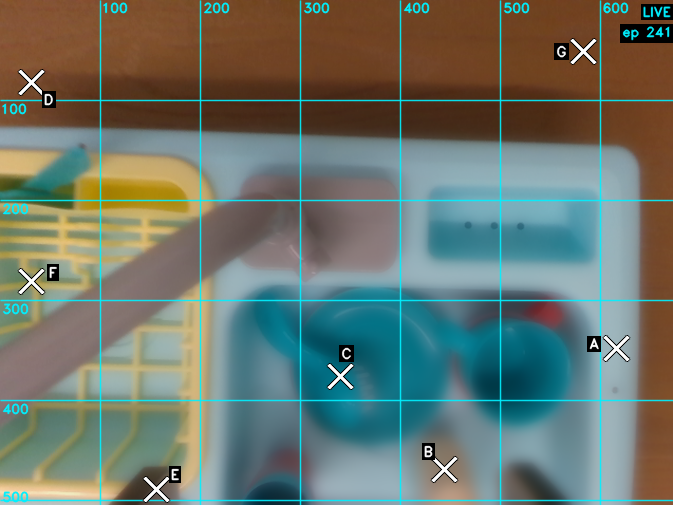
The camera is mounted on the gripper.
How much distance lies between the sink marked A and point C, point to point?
15.4 centimetres
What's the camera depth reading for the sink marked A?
35.3 centimetres
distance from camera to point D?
45.5 centimetres
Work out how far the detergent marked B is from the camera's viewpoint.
35.9 centimetres
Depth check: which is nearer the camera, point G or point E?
point E
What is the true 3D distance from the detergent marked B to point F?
27.5 centimetres
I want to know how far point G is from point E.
42.8 centimetres
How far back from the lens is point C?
37.8 centimetres
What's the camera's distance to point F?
40.8 centimetres
